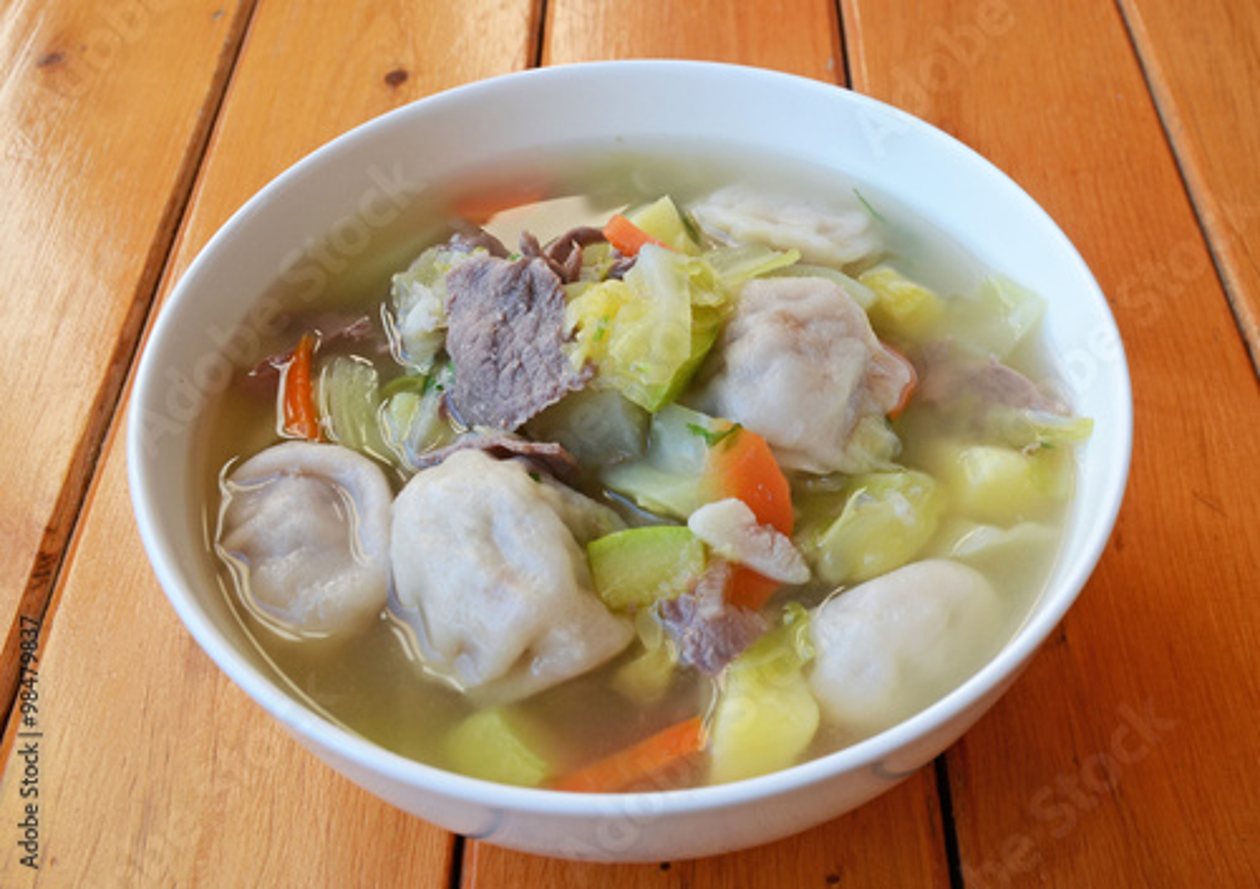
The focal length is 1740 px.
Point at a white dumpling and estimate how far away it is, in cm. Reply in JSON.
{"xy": [500, 577], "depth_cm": 28.8}
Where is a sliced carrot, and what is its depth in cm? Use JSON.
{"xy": [762, 497], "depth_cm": 30.1}
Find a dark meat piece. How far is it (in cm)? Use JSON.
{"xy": [507, 341], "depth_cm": 31.4}
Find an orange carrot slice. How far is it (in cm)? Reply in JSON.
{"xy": [638, 761], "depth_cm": 28.7}
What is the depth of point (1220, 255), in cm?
37.8
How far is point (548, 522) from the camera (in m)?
0.291
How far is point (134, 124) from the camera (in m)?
0.424
